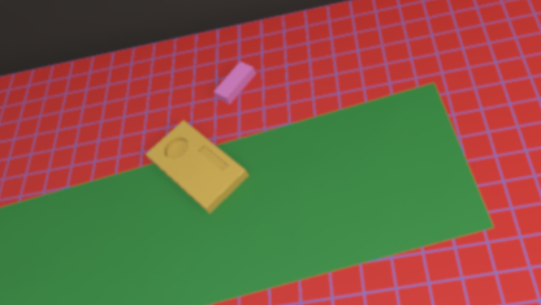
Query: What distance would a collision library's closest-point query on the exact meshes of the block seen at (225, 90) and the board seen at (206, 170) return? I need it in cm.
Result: approximately 6 cm
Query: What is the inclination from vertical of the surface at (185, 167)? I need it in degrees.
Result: approximately 90°
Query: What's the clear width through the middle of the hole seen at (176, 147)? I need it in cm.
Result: approximately 3 cm
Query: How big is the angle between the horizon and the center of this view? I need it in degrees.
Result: approximately 53°
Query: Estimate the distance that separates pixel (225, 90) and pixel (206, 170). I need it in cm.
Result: approximately 13 cm
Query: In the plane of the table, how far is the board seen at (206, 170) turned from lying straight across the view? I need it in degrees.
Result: approximately 47°
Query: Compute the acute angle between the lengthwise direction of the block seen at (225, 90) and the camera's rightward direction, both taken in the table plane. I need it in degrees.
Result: approximately 52°
